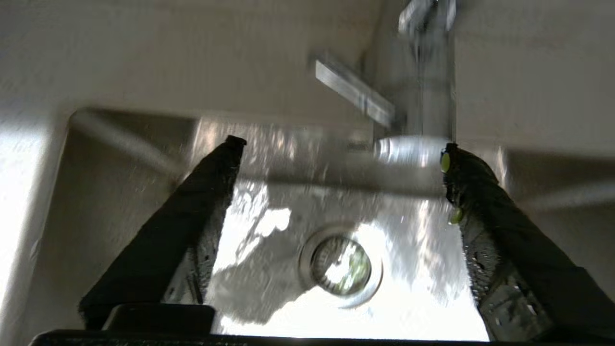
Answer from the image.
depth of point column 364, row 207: 42.5 cm
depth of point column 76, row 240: 26.6 cm
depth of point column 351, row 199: 42.7 cm
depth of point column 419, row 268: 41.4 cm
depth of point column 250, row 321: 40.0 cm
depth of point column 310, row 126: 24.2 cm
